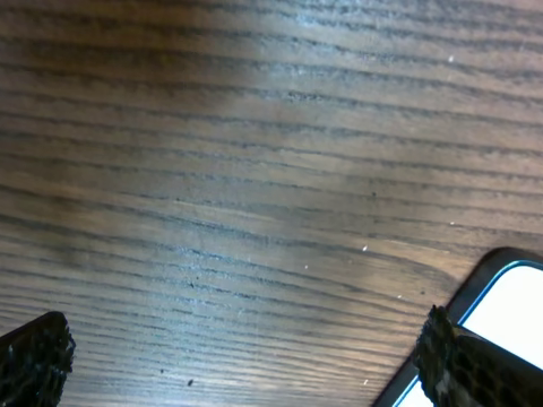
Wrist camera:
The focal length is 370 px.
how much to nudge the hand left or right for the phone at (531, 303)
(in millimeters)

97 mm to the right

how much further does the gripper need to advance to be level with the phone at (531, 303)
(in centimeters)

2.7 cm

